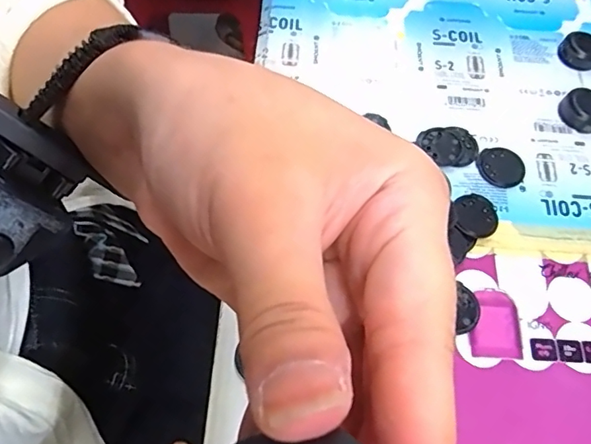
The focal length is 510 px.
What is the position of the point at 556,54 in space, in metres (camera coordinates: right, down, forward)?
(0.196, -0.125, 0.374)

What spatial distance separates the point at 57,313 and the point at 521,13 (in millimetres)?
402

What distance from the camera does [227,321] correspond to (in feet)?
0.92

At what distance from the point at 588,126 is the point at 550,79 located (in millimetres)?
49

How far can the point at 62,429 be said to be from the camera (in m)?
0.30

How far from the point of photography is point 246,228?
0.09 metres

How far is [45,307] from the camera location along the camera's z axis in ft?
1.08

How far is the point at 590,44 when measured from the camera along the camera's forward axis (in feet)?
1.20

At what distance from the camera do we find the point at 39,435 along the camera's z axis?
11.54 inches

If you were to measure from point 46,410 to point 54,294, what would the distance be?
0.07 m

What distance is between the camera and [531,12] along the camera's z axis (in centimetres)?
39.5

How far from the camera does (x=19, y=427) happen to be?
0.28 m

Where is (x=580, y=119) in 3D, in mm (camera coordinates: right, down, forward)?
(192, -69, 336)

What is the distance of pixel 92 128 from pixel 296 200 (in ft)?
0.30

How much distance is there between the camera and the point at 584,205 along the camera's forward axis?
1.046 feet

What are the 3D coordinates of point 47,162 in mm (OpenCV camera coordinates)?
(-80, -19, 167)

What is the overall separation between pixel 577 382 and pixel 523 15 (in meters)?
0.28
